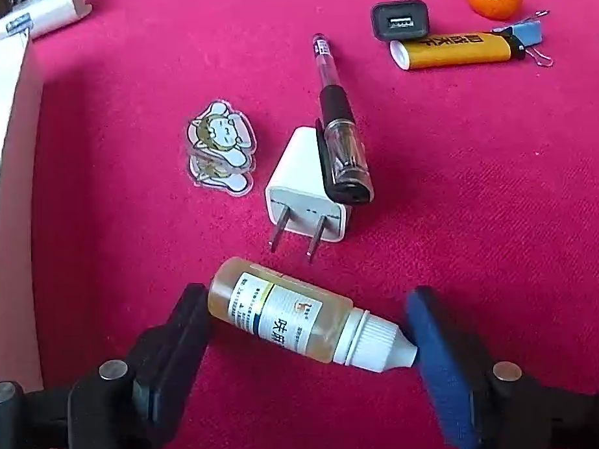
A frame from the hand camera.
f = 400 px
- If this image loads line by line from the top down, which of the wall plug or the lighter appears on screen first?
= the lighter
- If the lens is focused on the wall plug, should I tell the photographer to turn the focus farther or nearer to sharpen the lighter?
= farther
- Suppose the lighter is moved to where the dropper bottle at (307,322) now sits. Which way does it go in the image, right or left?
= left
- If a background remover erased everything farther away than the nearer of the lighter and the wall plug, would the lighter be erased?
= yes
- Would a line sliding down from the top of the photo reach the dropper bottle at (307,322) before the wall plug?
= no
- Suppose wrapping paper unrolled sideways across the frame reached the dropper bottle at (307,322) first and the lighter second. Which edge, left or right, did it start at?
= left
